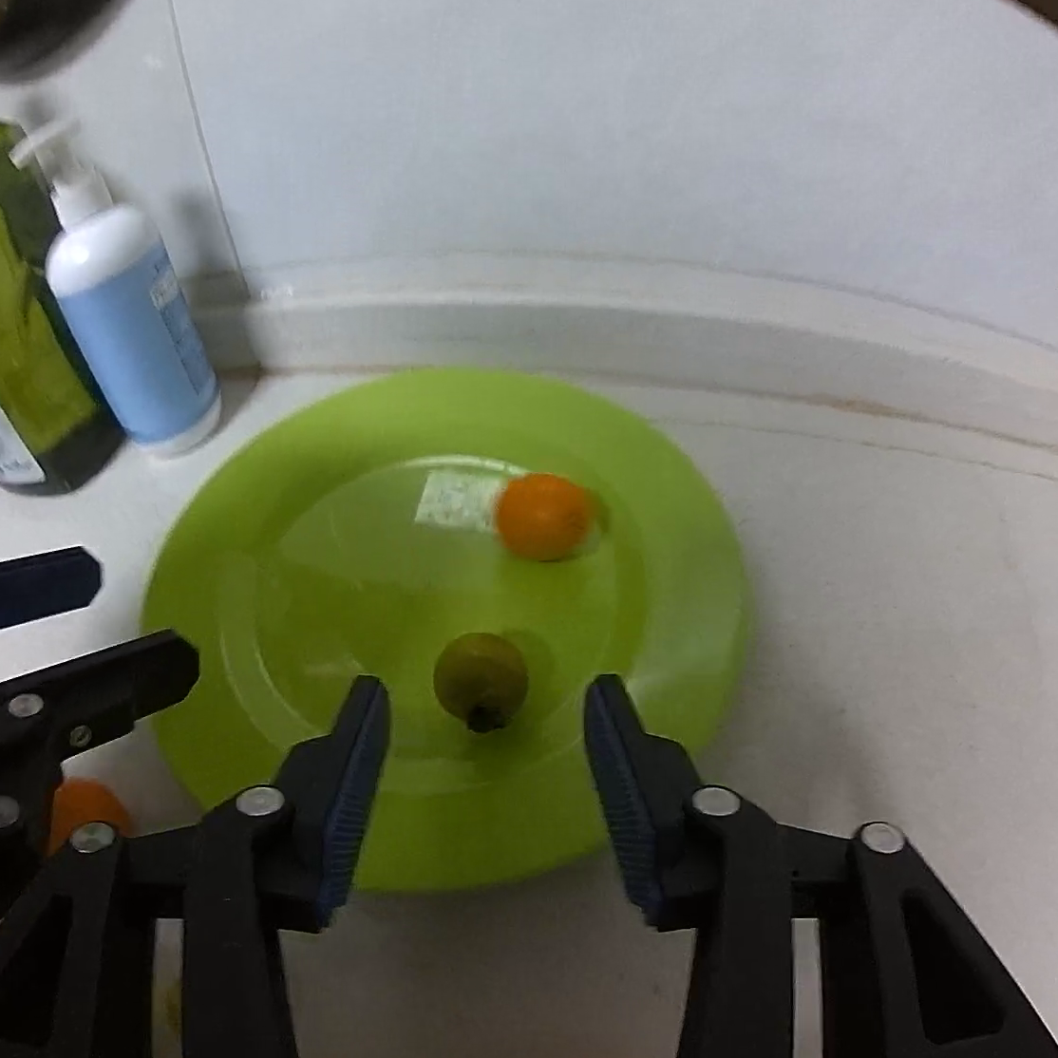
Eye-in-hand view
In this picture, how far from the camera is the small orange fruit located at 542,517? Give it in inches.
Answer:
Roughly 8.0 in from the viewpoint.
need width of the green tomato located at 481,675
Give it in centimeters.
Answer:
Somewhere near 2.9 cm.
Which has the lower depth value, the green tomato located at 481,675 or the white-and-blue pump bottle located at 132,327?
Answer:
the green tomato
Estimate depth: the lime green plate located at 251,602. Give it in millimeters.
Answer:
Roughly 211 mm.
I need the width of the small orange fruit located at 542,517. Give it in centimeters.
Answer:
My estimate is 3.6 cm.
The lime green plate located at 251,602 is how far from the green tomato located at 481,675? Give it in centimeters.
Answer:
It's about 10.1 cm.
